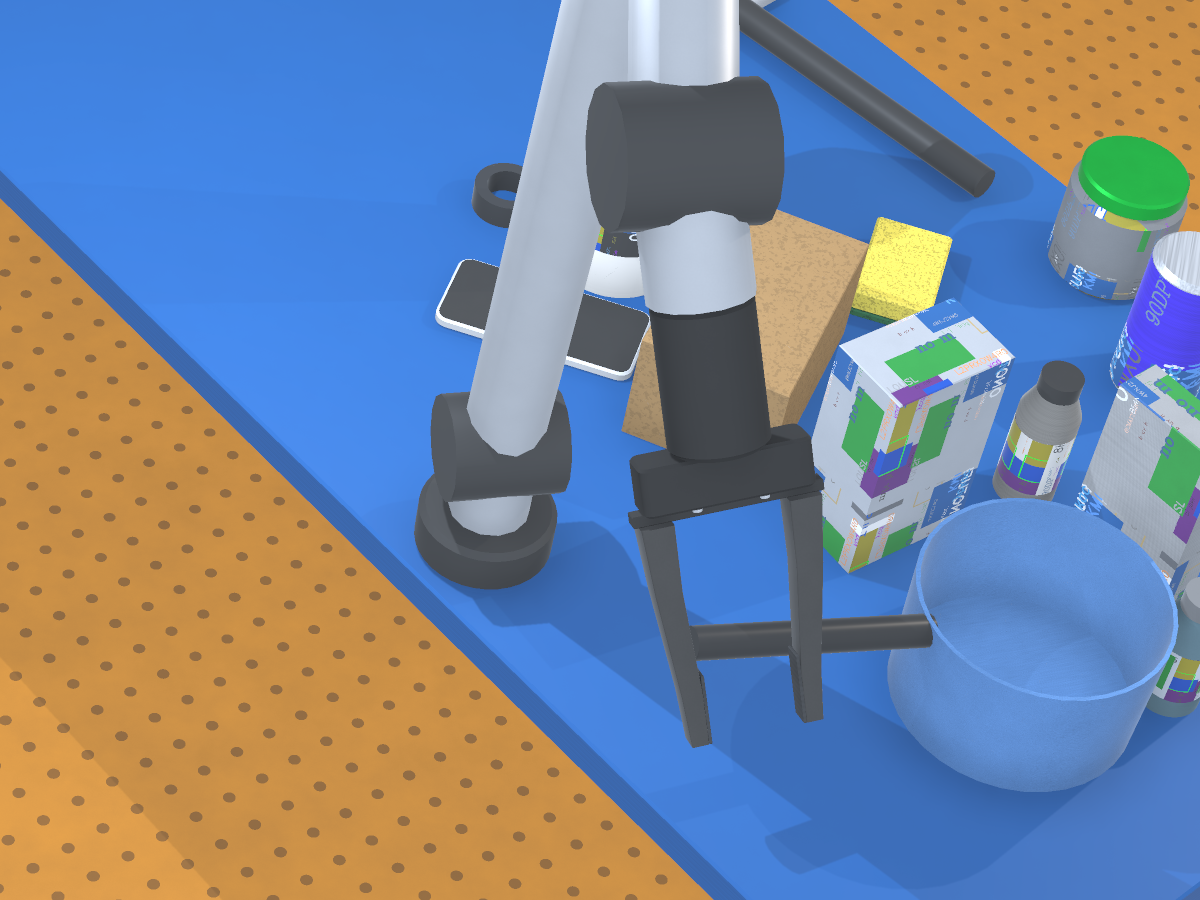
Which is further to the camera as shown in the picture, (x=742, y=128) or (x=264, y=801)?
(x=264, y=801)

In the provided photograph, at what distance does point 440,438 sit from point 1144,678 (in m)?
0.47

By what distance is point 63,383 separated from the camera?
117.75 inches

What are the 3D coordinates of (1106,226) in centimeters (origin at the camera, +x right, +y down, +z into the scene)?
(36.8, -16.2, 231.9)

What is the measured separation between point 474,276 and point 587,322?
88 mm

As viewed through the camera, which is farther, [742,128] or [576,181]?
[576,181]

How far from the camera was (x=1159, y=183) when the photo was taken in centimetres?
232.5

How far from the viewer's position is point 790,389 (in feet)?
6.97

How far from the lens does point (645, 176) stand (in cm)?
145.1

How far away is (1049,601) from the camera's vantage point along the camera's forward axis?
2135 millimetres

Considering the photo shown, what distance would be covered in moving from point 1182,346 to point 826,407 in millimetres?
307

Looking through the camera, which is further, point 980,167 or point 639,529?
point 980,167

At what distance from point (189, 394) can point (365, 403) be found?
856 mm

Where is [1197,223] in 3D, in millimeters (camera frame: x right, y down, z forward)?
(638, -242, 3409)

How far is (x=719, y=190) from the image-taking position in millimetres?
1466

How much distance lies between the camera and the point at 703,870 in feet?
6.44

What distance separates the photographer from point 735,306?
1497mm
